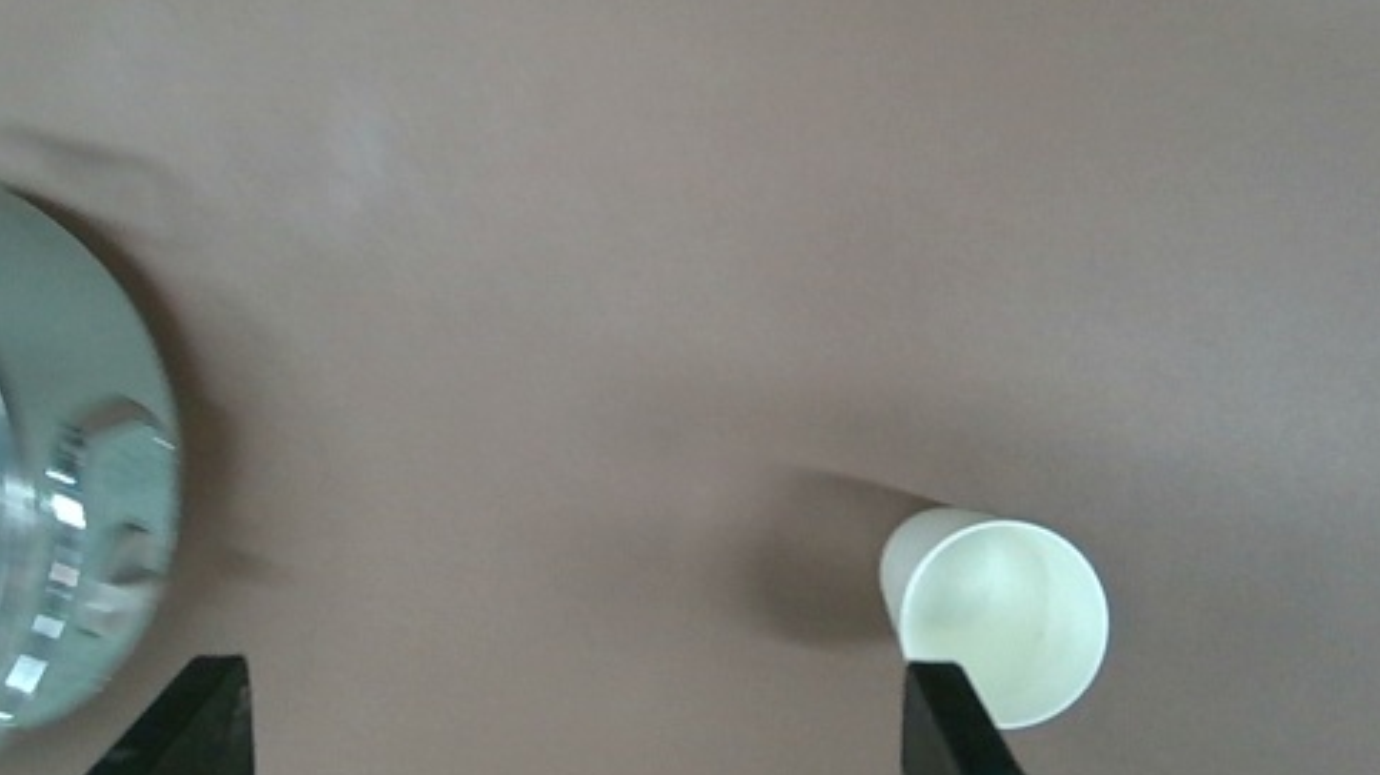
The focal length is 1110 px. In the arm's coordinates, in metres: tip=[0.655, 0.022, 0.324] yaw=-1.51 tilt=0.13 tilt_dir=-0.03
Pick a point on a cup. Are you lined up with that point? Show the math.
Cup: at (995, 596)
Spot straight below the gripper: (617, 471)
Gap right in the image ~ 0.148 m
Gap up in the image ~ -0.044 m
Image right, in the arm's axes = (cos(yaw), sin(yaw)) = (cos(-1.51), sin(-1.51)) = (0.061, -0.998)
Image up, in the arm's axes = (-sin(yaw), cos(yaw)) = (0.998, 0.061)
Move = gap right * image right + gap up * image up = 0.148 * (0.061, -0.998) + (-0.044) * (0.998, 0.061) = (-0.035, -0.150) m
Goal = tip + move = (0.655, 0.022) + (-0.035, -0.150) = (0.620, -0.128) m
Distance to move = sqrt((-0.035)**2 + (-0.150)**2) = 0.154 m
Lined up (within 0.02 m)? 0.154 >= 0.02, so no
